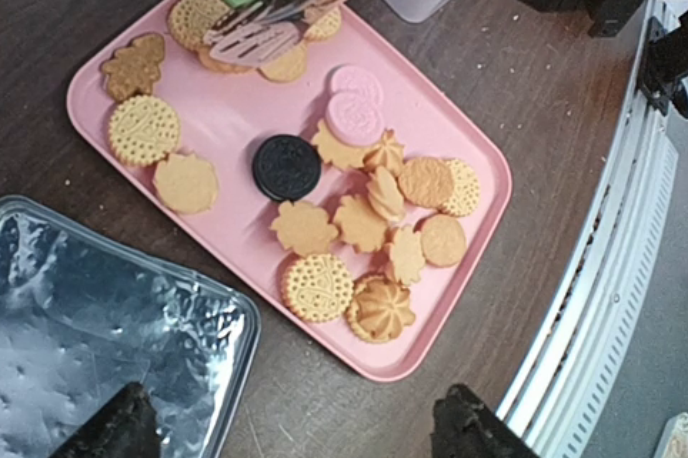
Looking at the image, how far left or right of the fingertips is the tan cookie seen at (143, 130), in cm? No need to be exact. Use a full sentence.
In the left-right direction, the tan cookie seen at (143, 130) is displaced from the claw by 10 cm to the left.
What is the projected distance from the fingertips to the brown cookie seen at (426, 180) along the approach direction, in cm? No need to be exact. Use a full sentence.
The gripper's remaining advance to be level with the brown cookie seen at (426, 180) is 25 cm.
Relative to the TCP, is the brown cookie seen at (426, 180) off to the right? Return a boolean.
True
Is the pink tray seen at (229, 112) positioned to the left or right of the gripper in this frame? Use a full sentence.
To line up with the pink tray seen at (229, 112), the gripper must shift left.
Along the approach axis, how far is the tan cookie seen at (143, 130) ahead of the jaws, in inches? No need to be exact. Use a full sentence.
The axial distance from the jaws to the tan cookie seen at (143, 130) is 8 in.
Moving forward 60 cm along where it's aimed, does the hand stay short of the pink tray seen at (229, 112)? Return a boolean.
False
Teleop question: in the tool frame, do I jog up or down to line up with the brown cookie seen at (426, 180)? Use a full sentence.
In the gripper frame, the vertical direction toward the brown cookie seen at (426, 180) is down.
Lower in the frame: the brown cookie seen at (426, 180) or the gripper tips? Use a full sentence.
The gripper tips are lower in the frame.
